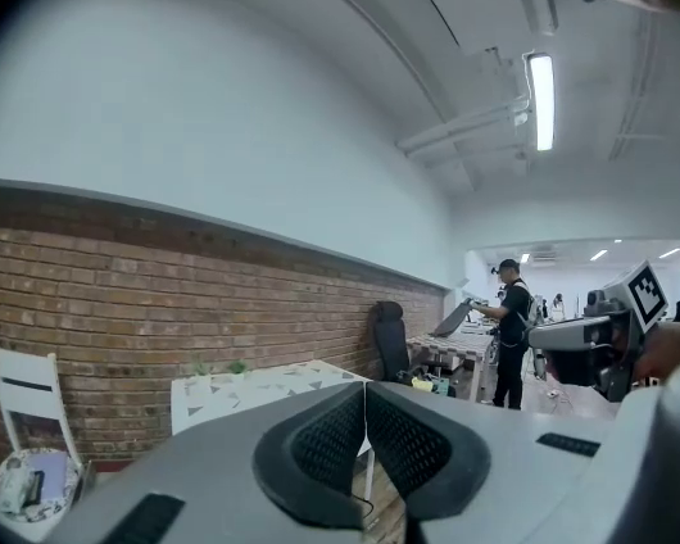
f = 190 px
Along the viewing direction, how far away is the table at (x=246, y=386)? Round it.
69 centimetres.

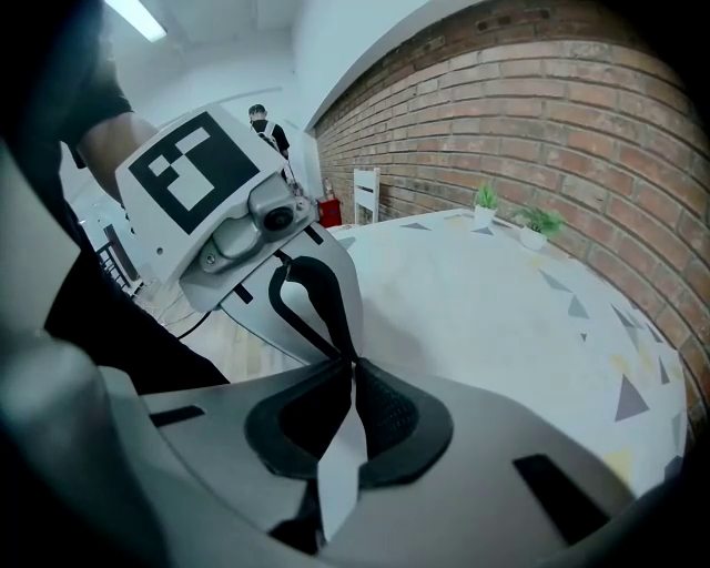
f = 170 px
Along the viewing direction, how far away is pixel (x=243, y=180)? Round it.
7 centimetres.

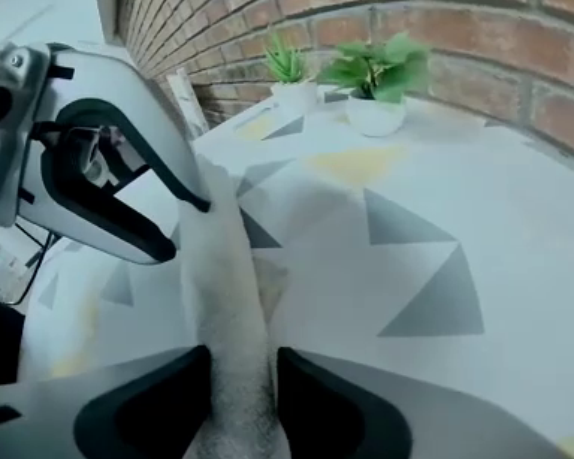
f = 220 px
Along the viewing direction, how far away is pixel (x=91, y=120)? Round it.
9 centimetres.

